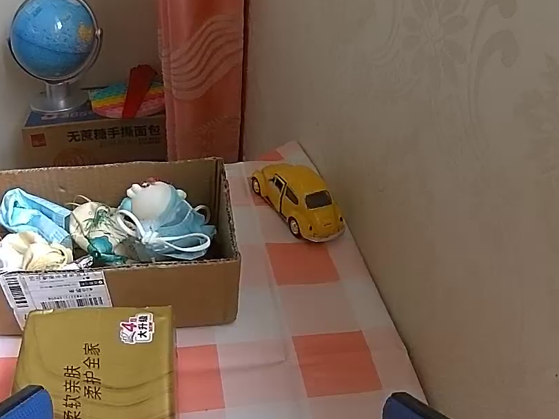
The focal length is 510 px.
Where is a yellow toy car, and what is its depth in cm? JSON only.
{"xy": [296, 192], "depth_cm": 46.0}
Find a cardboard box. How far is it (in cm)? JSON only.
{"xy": [200, 291], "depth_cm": 35.7}
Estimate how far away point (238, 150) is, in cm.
100.5
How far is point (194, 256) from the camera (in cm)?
35.1
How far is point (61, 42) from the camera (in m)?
0.981
